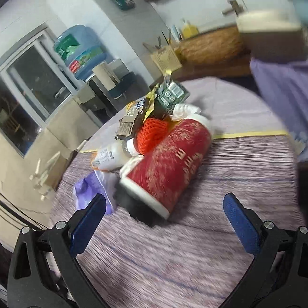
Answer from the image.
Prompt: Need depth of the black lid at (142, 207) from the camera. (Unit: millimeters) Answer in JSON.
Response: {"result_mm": 159}

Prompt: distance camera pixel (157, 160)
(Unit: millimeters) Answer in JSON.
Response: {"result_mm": 180}

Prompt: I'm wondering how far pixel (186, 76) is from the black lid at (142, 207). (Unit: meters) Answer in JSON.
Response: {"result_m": 0.597}

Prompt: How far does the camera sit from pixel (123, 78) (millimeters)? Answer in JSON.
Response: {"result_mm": 764}

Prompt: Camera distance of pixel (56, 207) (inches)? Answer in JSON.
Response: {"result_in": 17.3}

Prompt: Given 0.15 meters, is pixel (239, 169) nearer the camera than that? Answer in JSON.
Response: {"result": false}

